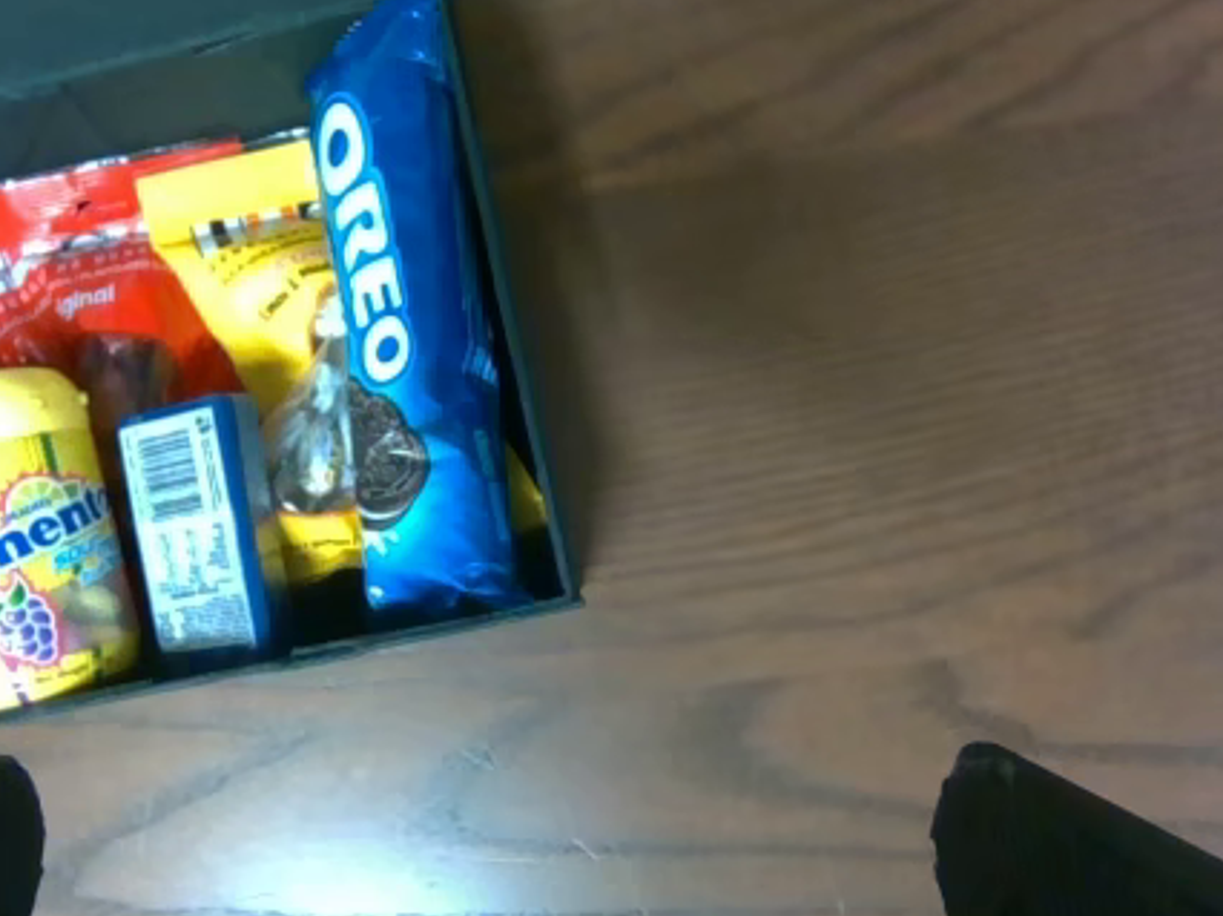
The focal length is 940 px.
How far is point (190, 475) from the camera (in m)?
0.260
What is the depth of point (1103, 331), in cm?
31.3
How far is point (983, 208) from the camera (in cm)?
32.1
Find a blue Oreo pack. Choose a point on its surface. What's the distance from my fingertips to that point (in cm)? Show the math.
Where the fingertips would meet: at (477, 820), depth ≈ 9.5 cm
Blue Oreo pack: at (420, 340), depth ≈ 24.7 cm
Ahead = object depth − fingertip depth = 24.7 − 9.5 = 15.2 cm
Right of the fingertips ≈ -1.5 cm
Down from the fingertips ≈ -7.1 cm
Distance = √(ahead² + right² + down²) = √(15.2² + (-1.5)² + (-7.1)²) = 16.8 cm
